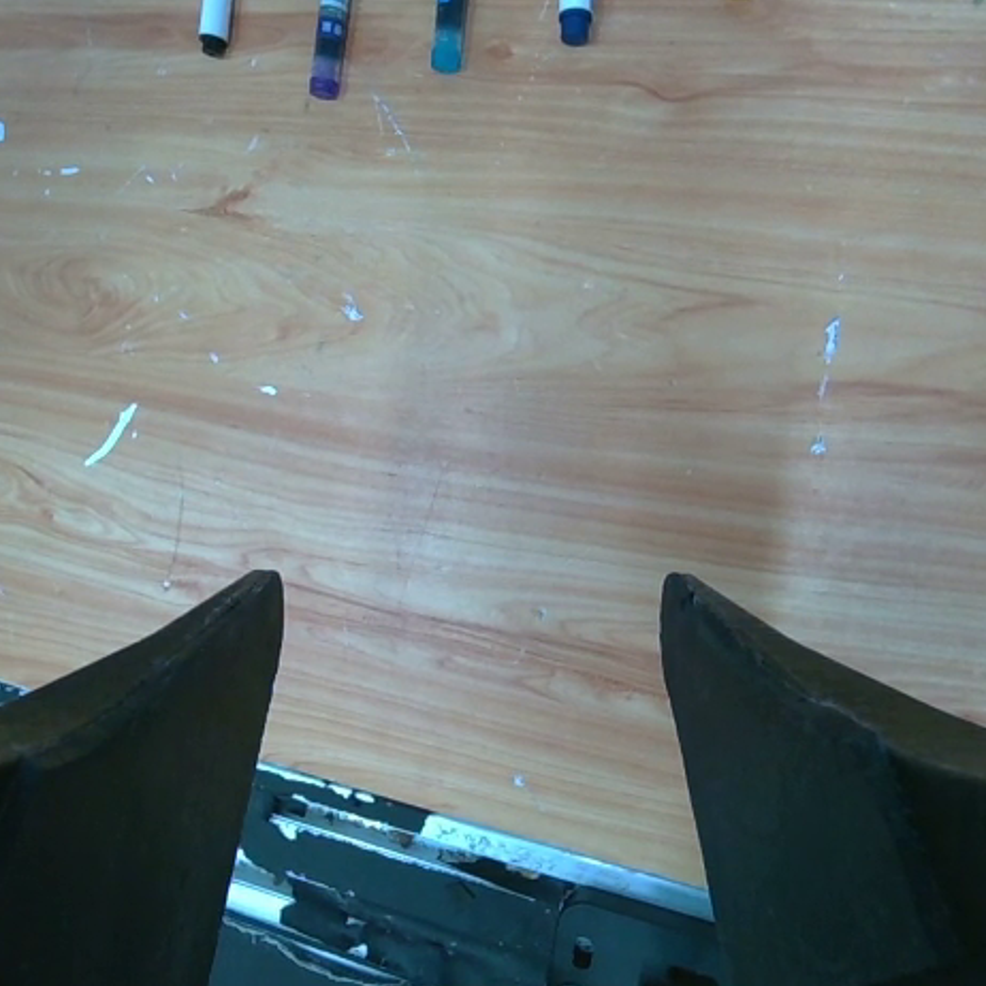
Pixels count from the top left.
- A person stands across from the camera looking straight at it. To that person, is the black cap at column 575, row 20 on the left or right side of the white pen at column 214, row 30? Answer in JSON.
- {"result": "left"}
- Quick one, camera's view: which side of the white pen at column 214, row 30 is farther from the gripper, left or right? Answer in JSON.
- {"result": "left"}
